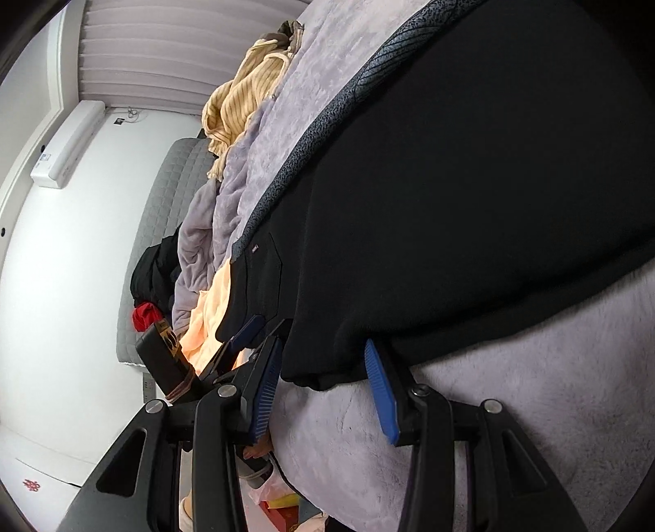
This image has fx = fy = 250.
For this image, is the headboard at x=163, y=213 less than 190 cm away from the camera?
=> yes
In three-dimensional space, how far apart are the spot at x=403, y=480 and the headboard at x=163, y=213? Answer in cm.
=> 169.0 cm
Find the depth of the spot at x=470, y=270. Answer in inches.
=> 3.2 in
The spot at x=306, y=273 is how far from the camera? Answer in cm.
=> 17.7 cm
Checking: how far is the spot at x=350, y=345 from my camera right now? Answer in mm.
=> 130 mm
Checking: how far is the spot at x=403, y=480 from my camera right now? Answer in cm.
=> 9.1 cm
